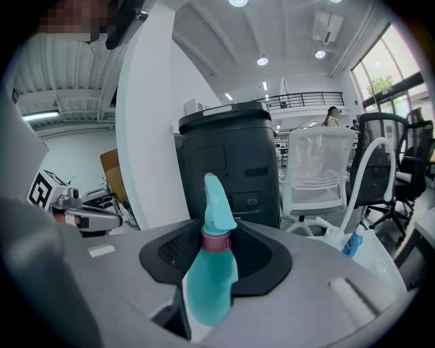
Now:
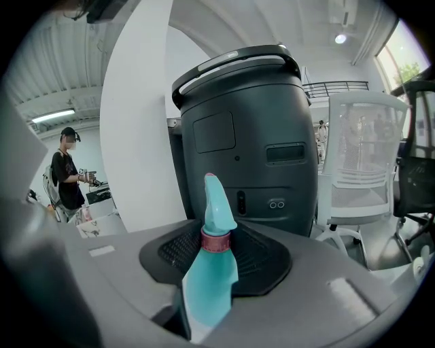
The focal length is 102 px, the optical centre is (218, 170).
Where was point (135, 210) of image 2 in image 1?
[157, 215]
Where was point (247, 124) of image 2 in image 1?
[233, 154]
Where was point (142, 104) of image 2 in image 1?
[157, 133]
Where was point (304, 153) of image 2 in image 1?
[268, 171]
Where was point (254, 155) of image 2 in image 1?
[238, 173]
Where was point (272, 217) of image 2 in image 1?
[251, 211]
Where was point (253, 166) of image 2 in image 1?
[237, 179]
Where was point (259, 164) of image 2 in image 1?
[240, 179]
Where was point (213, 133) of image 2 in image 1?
[211, 158]
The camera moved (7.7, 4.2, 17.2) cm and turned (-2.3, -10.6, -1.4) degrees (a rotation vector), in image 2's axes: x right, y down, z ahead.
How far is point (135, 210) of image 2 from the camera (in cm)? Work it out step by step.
Same point in image 1: (157, 215)
Lens distortion: too large to triangulate
Estimated depth: about 27.4 cm
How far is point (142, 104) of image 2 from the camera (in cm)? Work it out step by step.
Same point in image 1: (157, 133)
Lens distortion: too large to triangulate
Estimated depth: about 27.6 cm
